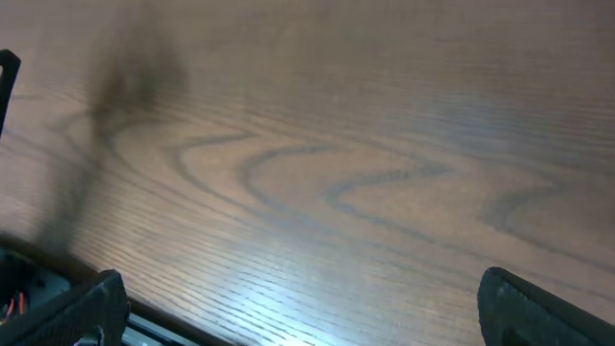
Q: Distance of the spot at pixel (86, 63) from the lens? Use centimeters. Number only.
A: 50
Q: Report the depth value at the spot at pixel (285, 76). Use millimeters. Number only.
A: 393
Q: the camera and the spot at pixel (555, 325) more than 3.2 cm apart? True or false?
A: true
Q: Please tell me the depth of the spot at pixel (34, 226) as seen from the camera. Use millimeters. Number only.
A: 458
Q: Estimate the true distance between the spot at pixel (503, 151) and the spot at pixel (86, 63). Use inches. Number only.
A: 21
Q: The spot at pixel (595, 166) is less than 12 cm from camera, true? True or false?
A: false
